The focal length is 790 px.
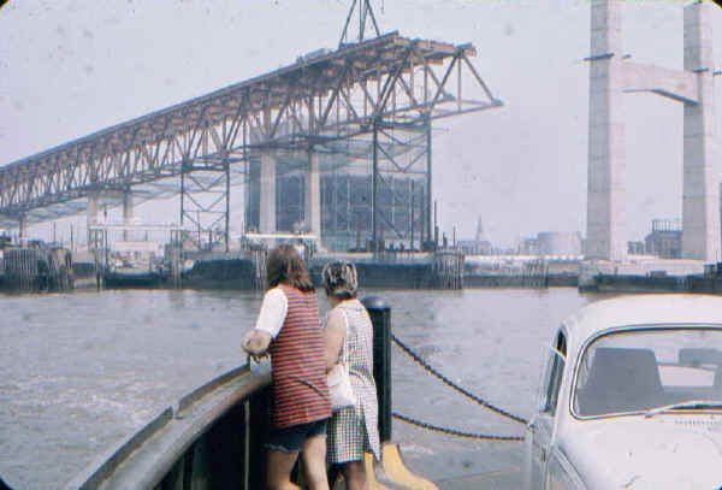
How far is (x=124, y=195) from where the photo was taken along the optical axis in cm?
6631

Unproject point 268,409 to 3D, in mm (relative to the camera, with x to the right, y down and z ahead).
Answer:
(-505, 904, 4332)

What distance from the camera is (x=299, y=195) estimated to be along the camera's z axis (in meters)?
64.0

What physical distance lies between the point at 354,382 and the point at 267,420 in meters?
0.53

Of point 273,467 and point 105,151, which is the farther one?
point 105,151

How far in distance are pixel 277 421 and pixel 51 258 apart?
63.3 meters

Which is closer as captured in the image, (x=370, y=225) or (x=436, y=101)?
(x=436, y=101)

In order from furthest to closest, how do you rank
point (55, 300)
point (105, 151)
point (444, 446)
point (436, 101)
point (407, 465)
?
point (105, 151)
point (55, 300)
point (436, 101)
point (444, 446)
point (407, 465)

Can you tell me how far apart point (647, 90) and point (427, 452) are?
5152 cm

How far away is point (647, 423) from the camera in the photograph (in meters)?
3.37

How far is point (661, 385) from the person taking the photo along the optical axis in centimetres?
366

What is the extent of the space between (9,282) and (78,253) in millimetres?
10716

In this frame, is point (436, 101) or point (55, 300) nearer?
point (436, 101)

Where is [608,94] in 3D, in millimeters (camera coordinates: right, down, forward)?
(15708, -9555, 50188)

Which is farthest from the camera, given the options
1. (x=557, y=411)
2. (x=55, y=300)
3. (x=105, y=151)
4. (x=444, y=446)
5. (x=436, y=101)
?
(x=105, y=151)

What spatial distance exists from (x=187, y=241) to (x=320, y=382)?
218ft

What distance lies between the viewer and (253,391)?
156 inches

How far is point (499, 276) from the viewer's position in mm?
68875

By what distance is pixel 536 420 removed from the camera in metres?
4.27

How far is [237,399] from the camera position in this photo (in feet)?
12.1

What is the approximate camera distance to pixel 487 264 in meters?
78.7

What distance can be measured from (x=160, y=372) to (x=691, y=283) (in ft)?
118

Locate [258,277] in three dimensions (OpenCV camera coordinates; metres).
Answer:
(-7.90, 2.49, 60.66)
